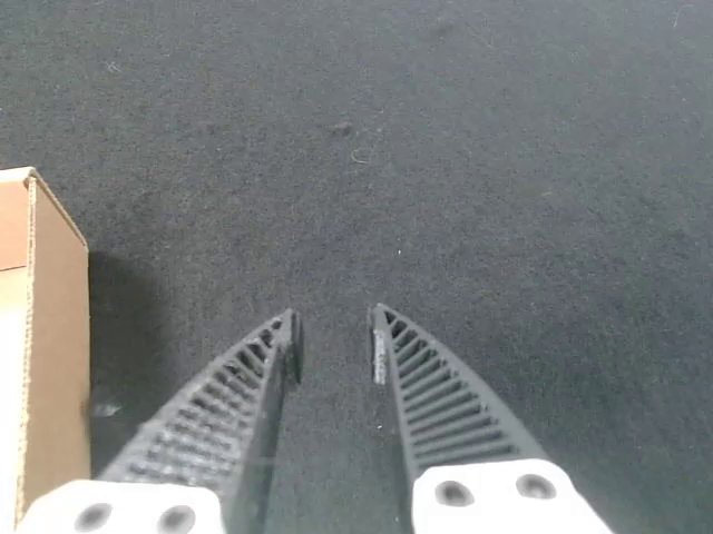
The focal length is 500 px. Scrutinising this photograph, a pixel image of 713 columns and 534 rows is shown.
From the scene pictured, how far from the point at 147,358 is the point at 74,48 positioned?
21.7 cm

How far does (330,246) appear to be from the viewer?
0.762ft

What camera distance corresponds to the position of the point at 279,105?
284mm

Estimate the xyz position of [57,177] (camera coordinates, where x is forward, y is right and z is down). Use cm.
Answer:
(25.0, -14.4, -4.1)

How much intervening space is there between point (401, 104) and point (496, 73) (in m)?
0.064

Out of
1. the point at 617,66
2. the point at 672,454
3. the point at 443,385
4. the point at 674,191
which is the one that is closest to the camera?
the point at 443,385

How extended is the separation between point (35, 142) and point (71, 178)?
0.036 meters

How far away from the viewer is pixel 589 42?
1.057 feet

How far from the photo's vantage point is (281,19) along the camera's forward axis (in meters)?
0.330

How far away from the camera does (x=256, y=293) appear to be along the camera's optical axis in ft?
0.715

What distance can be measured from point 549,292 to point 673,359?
0.176 feet

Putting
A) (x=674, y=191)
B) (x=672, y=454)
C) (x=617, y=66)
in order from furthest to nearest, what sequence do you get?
(x=617, y=66) → (x=674, y=191) → (x=672, y=454)

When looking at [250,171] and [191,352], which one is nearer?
[191,352]

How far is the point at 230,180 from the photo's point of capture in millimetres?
252

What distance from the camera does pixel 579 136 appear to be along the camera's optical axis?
275 mm

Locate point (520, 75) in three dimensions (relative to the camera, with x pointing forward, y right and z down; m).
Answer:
(0.303, 0.103, -0.112)

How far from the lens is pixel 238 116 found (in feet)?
0.912

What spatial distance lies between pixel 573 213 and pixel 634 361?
0.249ft

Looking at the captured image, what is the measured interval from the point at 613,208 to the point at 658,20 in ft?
0.593

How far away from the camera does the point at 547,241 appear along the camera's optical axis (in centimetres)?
23.6

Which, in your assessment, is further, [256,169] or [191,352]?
[256,169]

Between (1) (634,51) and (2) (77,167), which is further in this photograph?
(1) (634,51)

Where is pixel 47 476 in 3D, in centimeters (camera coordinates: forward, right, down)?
(13.9, -8.3, 5.9)
